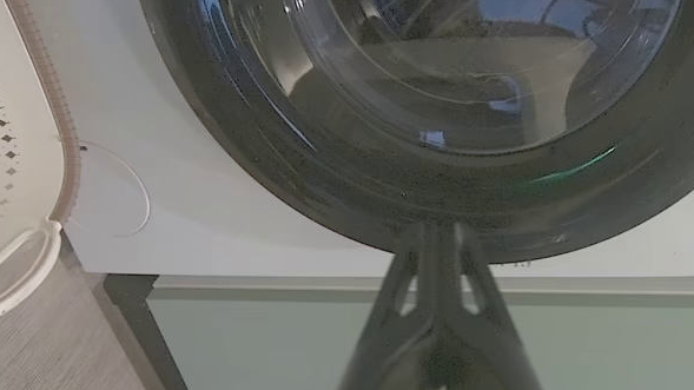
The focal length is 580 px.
Prompt: What is the distance between point (480,114) and the door at (232,113), measured point to point? Round it.
Response: 8 inches.

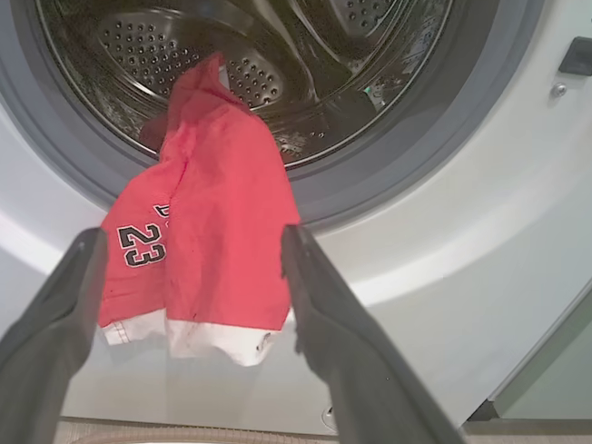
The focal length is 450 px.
Prompt: What is the distance between point (498,14) and point (234,129), measured point to point? Round it.
Response: 7 inches.

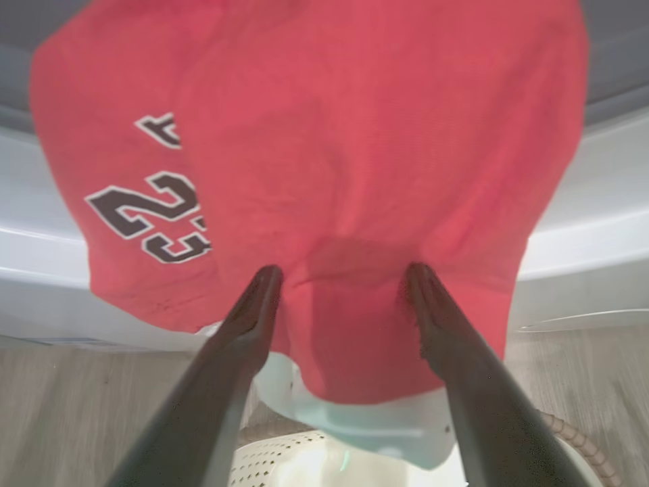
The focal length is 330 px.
Prompt: What is the distance between the washing machine at (640,216) and point (67,427), measured point to point? Round it.
Response: 24 inches.

